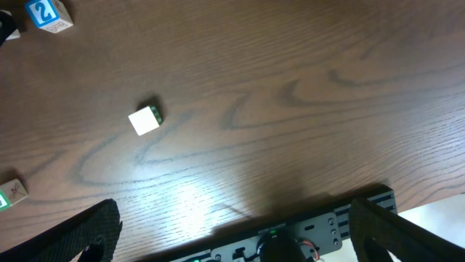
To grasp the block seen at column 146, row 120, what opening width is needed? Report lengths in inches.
1.4 in

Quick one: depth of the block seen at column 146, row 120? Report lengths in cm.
30.7 cm

